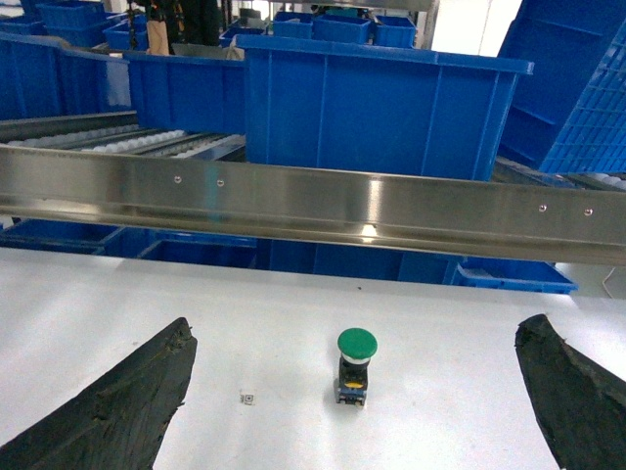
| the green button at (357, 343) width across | 3.7 cm |
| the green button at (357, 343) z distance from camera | 37.5 cm |
